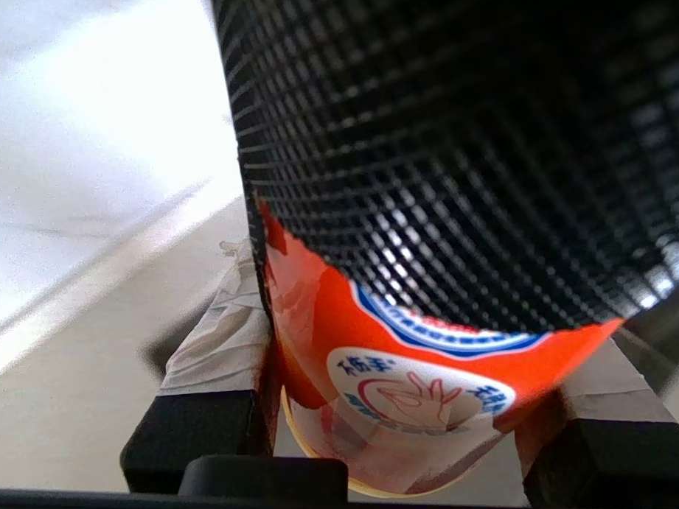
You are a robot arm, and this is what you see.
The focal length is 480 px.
<question>Work out how far the spot at pixel <40, 469> is from the camera's viewpoint. Use cm.</question>
<answer>46.1 centimeters</answer>
<question>Find the depth of the spot at pixel <37, 57>. Use cm.</question>
<answer>38.6 centimeters</answer>
<question>distance from camera to the spot at pixel <16, 35>? Use cm.</question>
<answer>36.7 centimeters</answer>
<question>Give me the range from the camera to the spot at pixel <201, 34>. Use cm.</question>
<answer>47.2 centimeters</answer>
<question>need distance the spot at pixel <40, 469> to the spot at pixel <116, 218>
Use cm.</question>
<answer>25.9 centimeters</answer>
